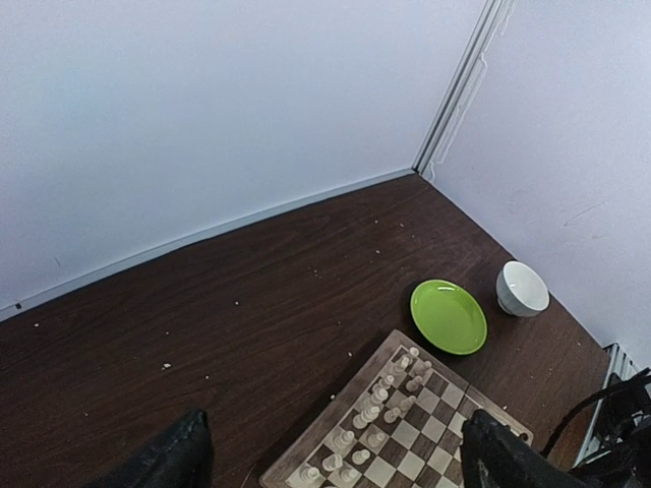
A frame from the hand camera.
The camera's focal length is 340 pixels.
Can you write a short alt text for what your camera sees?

A chessboard with pale pieces, a plate and a bowl on a dark wooden surface beside pale walls.

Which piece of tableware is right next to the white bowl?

The green plate is next to the white bowl.

Next: the green plate at (x=448, y=317) or pixel (x=398, y=416), which is closer to the camera?

pixel (x=398, y=416)

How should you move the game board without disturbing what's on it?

Keep it level and move it slowly so the pieces standing on it don't topple.

what depth is the white bowl at (x=522, y=288) at
I need it in cm. Roughly is fine.

61

